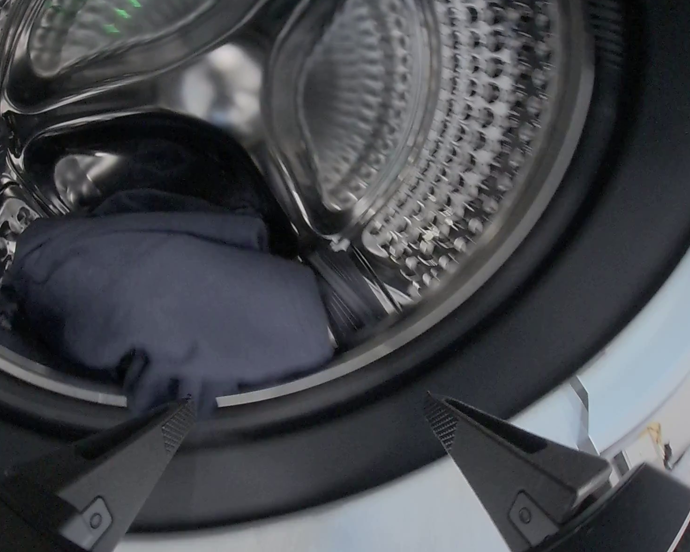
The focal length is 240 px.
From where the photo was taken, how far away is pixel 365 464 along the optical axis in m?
0.109

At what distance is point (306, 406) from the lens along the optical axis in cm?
12.8

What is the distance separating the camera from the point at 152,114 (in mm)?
150

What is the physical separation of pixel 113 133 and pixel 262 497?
307 millimetres

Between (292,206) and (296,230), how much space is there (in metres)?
0.034

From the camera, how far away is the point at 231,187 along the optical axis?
23.5cm

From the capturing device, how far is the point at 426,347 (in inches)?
5.60

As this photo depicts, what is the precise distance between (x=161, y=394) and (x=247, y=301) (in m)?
0.067

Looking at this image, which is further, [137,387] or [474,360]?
[474,360]

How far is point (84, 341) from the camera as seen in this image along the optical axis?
7.5 centimetres

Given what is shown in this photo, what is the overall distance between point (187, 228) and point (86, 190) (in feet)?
0.666

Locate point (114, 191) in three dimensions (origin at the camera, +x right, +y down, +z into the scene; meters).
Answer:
(-0.238, -0.093, 0.177)

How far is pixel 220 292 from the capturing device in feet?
0.351

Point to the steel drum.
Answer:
(226,92)

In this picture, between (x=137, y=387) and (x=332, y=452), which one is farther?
(x=332, y=452)

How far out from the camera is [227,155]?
0.691 ft

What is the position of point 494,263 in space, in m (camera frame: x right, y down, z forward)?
(0.087, -0.007, 0.132)

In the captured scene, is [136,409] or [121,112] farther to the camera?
[121,112]
